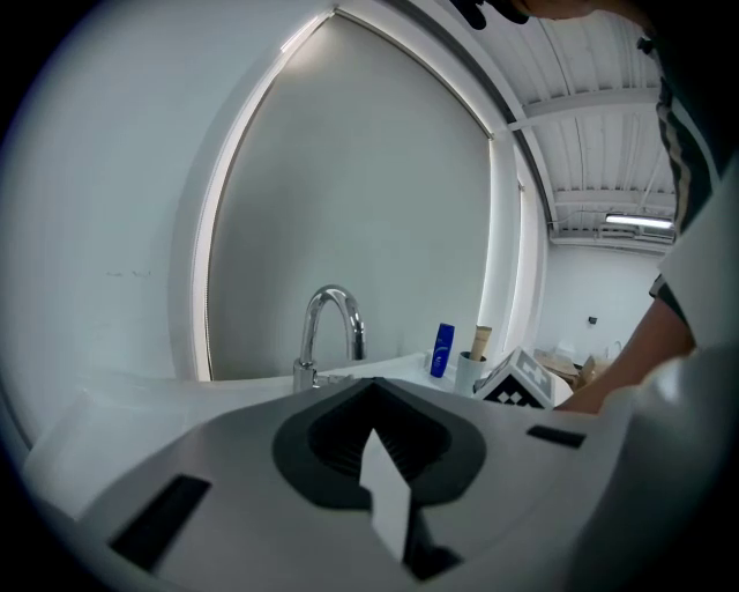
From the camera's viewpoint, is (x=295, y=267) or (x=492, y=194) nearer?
(x=295, y=267)

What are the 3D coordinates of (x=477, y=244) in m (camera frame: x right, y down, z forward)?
(0.705, -0.342, 1.017)

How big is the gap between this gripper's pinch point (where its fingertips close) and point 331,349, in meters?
0.472

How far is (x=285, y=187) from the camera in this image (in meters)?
0.396

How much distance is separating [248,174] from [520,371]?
0.629 m

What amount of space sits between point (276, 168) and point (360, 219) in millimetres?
291

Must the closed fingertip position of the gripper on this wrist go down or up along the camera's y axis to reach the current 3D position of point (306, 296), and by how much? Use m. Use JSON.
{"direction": "up", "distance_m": 0.053}

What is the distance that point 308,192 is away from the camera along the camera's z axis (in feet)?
1.421

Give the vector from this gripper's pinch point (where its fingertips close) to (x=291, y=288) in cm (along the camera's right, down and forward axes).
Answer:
(-22.3, -7.5, 34.0)

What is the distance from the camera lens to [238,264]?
1.198 feet

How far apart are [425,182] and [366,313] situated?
25.11 inches

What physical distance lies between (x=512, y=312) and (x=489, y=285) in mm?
1080

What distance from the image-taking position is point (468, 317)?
1.066 meters

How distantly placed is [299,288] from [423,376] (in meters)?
0.475

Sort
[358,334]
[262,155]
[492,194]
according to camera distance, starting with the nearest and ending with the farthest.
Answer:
[358,334]
[262,155]
[492,194]

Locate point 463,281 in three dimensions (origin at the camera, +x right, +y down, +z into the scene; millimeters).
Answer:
(555, -89, 963)

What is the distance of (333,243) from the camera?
0.499 metres

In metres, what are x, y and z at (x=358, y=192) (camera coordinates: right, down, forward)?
(-0.039, -0.339, 0.518)

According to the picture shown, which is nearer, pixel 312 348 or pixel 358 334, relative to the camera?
pixel 358 334

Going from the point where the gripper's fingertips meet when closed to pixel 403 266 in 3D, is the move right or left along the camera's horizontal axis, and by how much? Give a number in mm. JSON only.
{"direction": "right", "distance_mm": 122}

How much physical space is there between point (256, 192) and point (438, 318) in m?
0.895

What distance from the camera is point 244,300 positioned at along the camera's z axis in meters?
0.384

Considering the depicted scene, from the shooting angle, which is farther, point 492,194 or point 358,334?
point 492,194

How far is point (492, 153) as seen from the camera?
1060 millimetres

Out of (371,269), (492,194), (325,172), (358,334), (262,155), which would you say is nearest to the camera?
(358,334)

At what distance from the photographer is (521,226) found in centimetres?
170.1

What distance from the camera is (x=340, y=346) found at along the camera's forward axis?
56.1 cm
